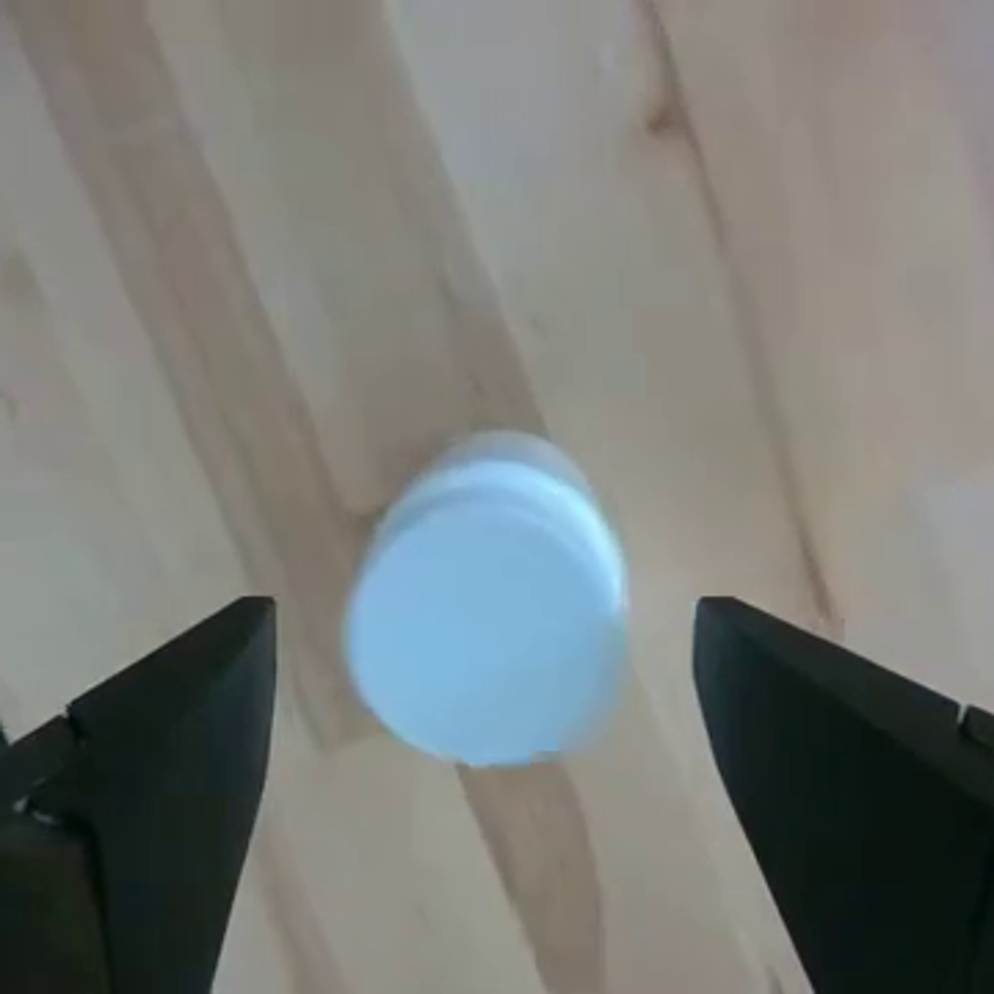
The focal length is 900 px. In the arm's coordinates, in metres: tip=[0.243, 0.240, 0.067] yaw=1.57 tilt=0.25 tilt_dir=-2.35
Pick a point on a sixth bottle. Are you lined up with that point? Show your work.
Sixth bottle: at (484, 600)
Going straight down, the gripper lands at: (513, 621)
Error right in the image ≈ -0.004 m
Error up in the image ≈ 0.002 m
Image right, in the arm's axes = (cos(yaw), sin(yaw)) = (cos(1.57), sin(1.57)) = (0.001, 1.000)
Image up, in the arm's axes = (-sin(yaw), cos(yaw)) = (-1.000, 0.001)
Move = error right · image right + error up · image up = -0.004 · (0.001, 1.000) + 0.002 · (-1.000, 0.001) = (-0.002, -0.004) m
Target = tip + move = (0.243, 0.240) + (-0.002, -0.004) = (0.241, 0.236) m
Length of the move = √((-0.002)² + (-0.004)²) = 0.004 m
Lined up (within 0.02 m)? 0.004 < 0.02, so yes
